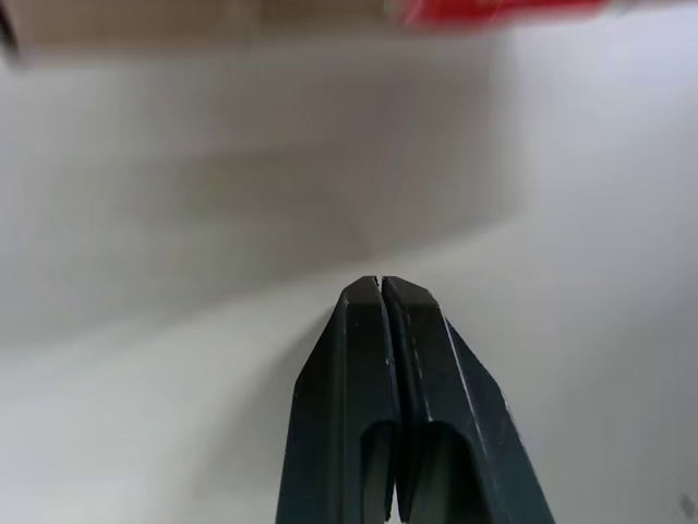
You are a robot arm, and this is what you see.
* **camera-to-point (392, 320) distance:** 7.6 centimeters
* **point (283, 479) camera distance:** 5.4 centimeters
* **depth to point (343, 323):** 7.2 centimeters
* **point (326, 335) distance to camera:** 7.4 centimeters
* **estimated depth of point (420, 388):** 6.1 centimeters
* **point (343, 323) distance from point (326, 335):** 0.4 centimeters
